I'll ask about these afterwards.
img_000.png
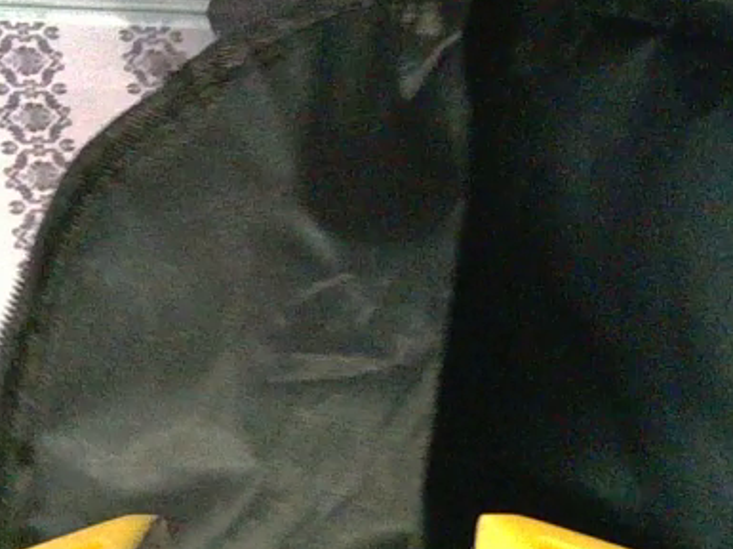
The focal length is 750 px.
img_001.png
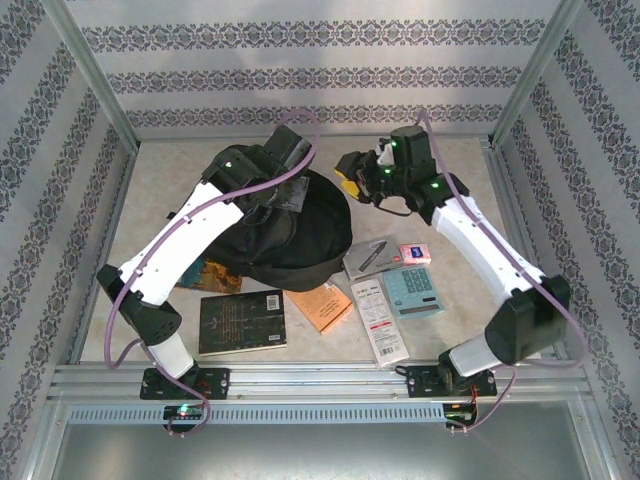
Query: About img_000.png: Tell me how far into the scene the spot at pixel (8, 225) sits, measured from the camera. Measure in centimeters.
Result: Roughly 69.7cm from the viewpoint.
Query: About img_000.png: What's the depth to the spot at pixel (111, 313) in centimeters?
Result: Depth: 18.3cm.
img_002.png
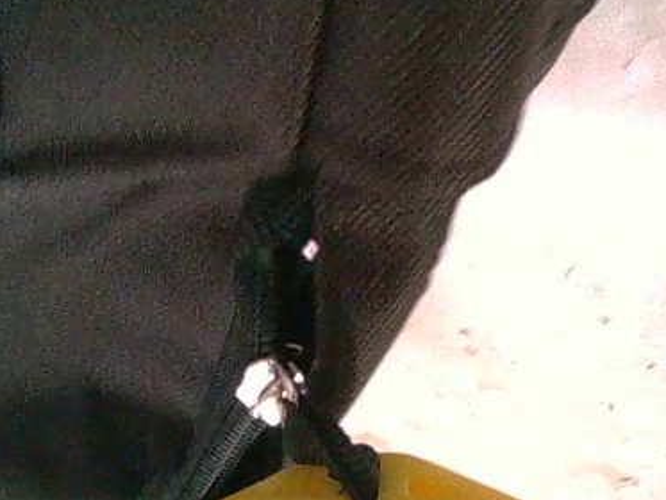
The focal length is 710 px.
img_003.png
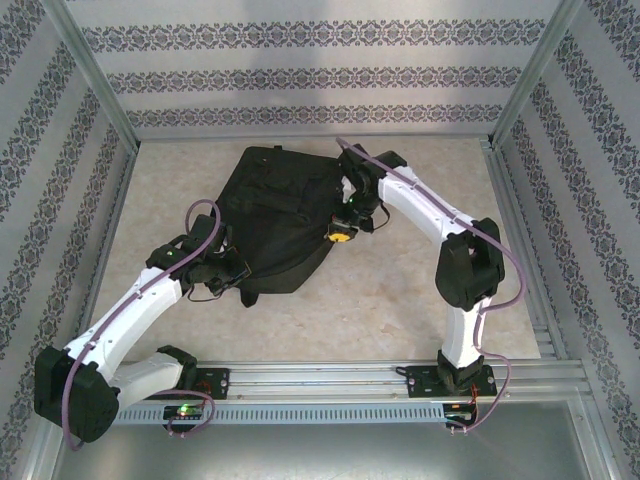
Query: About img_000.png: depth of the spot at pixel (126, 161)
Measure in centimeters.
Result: I'd say 17.7cm.
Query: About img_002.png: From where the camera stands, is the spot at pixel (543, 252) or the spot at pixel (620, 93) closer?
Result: The spot at pixel (620, 93), by the look of it.
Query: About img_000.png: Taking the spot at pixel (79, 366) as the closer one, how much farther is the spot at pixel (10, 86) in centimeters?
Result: The spot at pixel (10, 86) sits 53.4cm further back.
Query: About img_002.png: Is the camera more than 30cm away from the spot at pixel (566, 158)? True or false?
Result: false
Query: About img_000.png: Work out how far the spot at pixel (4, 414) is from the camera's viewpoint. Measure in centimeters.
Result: Roughly 16.5cm.
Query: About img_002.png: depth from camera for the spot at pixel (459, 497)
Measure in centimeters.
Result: About 7.7cm.
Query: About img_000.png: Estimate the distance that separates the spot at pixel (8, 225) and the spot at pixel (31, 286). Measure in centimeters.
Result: Best guess: 59.9cm.
